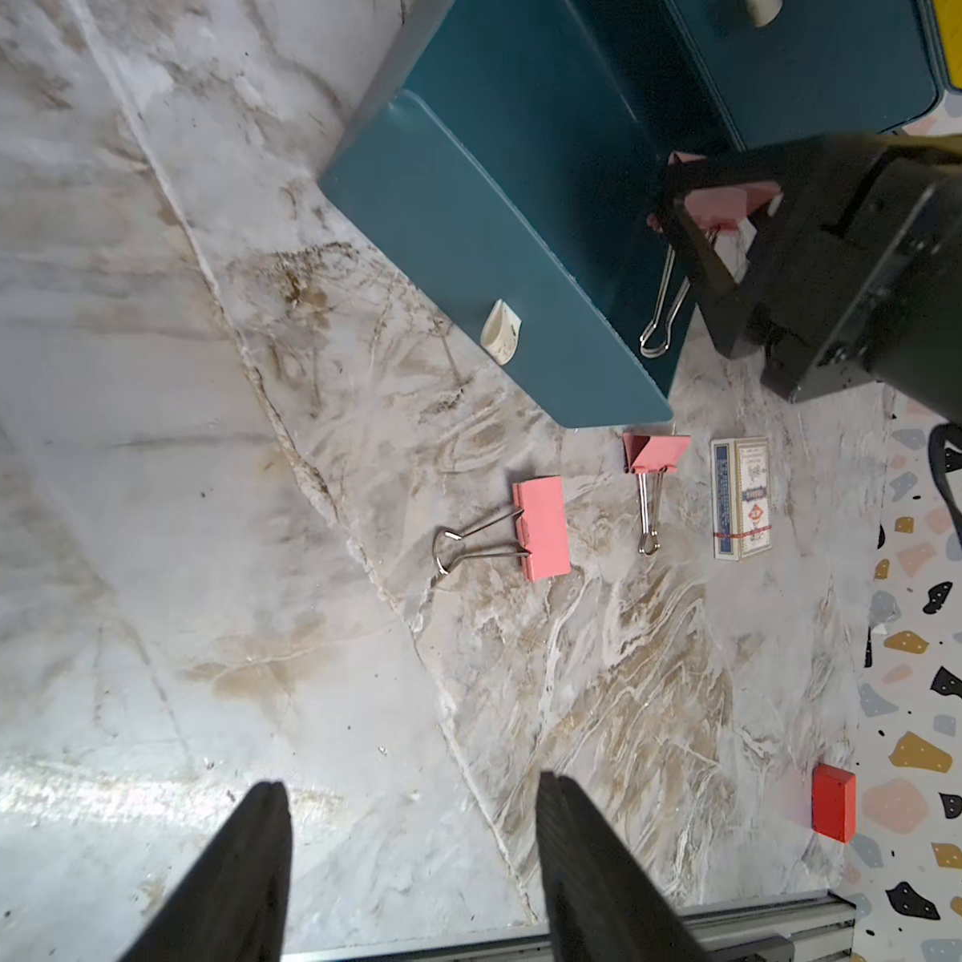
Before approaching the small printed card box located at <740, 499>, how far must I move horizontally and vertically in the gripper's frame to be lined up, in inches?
9.6 inches to the right, 3.7 inches down.
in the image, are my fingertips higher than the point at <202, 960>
Yes.
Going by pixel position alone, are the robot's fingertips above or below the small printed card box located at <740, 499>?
Below.
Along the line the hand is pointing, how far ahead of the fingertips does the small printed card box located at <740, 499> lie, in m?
0.302 metres.
